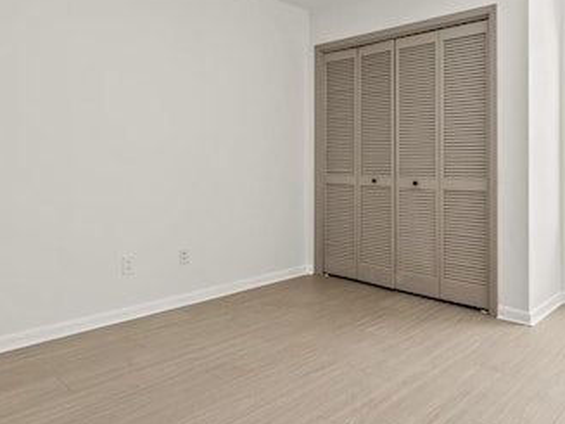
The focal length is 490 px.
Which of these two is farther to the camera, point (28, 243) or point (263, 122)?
point (263, 122)

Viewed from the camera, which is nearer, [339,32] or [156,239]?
[156,239]

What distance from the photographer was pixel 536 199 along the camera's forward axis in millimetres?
3285

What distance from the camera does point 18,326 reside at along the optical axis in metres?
2.91

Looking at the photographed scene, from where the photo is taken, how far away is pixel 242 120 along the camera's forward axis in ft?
13.1

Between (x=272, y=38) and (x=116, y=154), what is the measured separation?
178cm

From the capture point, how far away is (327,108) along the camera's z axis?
14.8 feet

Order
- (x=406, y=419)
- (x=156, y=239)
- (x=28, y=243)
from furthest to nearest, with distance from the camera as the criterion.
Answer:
(x=156, y=239) → (x=28, y=243) → (x=406, y=419)

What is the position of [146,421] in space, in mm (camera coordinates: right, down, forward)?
(-571, 862, 2153)

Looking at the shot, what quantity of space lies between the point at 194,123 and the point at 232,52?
27.9 inches

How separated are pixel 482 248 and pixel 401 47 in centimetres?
170

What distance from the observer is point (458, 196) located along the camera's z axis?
364cm

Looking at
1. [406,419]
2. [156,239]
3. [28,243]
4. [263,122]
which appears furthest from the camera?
[263,122]

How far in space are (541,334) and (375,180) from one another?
1.70m

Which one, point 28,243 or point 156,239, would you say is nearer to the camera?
point 28,243

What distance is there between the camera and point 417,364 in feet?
8.80

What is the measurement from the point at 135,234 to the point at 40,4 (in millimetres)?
1559

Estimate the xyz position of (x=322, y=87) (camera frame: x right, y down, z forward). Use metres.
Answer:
(0.37, -1.18, 4.48)

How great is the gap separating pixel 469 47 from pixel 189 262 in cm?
261

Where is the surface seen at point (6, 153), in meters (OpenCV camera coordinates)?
(-1.56, -0.34, 2.76)

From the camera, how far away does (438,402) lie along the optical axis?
228cm

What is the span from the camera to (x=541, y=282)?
135 inches

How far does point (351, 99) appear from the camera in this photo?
430 cm
